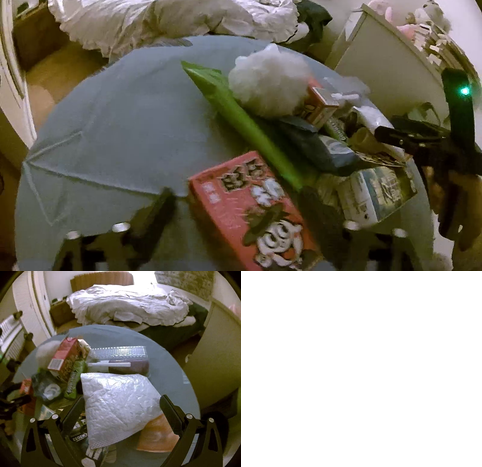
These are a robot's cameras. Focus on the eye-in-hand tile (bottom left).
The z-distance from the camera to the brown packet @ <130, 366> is 15.1 cm.
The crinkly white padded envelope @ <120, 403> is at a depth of 10.3 cm.
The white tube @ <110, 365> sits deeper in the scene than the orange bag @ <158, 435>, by 5.9 cm.
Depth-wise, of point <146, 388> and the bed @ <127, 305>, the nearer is point <146, 388>.
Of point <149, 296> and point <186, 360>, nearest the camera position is point <186, 360>.
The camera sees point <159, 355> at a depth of 19.4 cm.
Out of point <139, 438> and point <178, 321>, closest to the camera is point <139, 438>.
